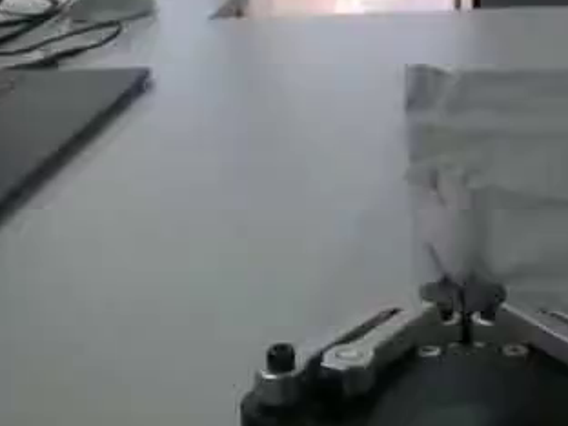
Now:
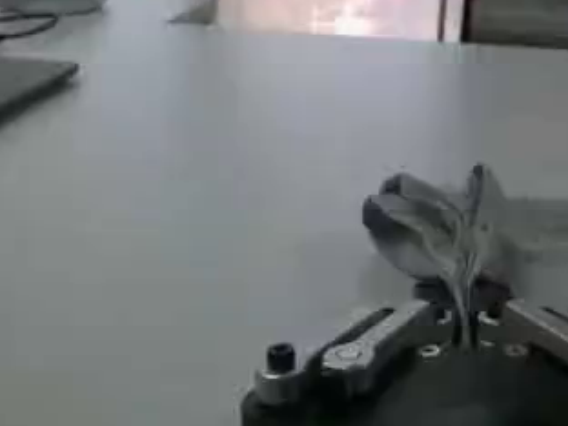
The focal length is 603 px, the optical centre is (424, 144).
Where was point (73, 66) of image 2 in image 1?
[145, 71]
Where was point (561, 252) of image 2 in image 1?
[532, 187]
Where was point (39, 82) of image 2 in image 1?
[122, 89]
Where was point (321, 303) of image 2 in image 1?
[358, 236]
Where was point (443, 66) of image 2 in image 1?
[450, 35]
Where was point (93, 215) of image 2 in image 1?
[191, 189]
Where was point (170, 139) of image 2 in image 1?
[233, 125]
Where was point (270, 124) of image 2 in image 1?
[308, 105]
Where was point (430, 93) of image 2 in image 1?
[438, 63]
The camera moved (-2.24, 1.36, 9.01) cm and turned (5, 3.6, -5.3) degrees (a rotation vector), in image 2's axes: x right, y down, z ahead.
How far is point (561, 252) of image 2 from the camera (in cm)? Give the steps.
Match in image 1: (532, 187)
Lens distortion: small
Without the rotation = (532, 187) rotated by (-5, -3.6, 5.3) degrees = (487, 248)
Shift in x = 487 - 561 = -74 px
Pixels from centre = 487 - 424 = 63 px
Depth = (focal length * move right - pixels from centre * move ahead) / shift = (603 * (-2.24) - 63 * 9.01) / (-74) = (-1350.72 - 567.63) / (-74) = -1918.35 / (-74) = 25.9 cm
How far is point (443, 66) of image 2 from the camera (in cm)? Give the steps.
Match in image 1: (450, 35)
Lens distortion: small
Without the rotation = (450, 35) rotated by (-5, -3.6, 5.3) degrees = (419, 90)
Shift in x = 419 - 443 = -24 px
Pixels from centre = 419 - 424 = -5 px
Depth = (focal length * move right - pixels from centre * move ahead) / shift = (603 * (-2.24) - (-5) * 9.01) / (-24) = (-1350.72 - (-45.05)) / (-24) = -1305.67 / (-24) = 54.4 cm
